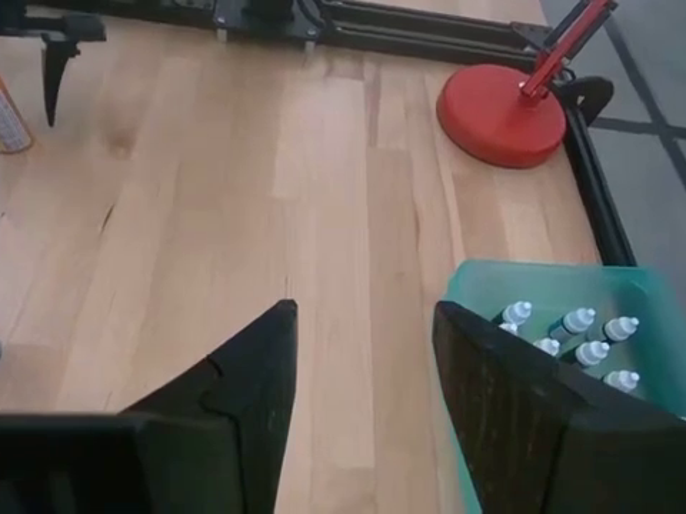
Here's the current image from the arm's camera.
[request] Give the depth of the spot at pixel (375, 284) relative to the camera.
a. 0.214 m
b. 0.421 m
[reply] b.
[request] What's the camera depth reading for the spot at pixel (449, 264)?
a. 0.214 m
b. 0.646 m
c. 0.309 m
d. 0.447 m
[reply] d.
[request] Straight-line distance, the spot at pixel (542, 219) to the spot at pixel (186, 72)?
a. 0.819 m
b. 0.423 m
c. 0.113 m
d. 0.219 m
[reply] b.
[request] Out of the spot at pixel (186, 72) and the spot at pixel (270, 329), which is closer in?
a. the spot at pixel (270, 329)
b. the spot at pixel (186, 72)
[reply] a.
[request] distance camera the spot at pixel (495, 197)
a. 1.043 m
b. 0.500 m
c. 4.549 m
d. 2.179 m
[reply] b.
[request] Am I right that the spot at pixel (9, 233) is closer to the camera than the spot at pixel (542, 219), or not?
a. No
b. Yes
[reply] b.
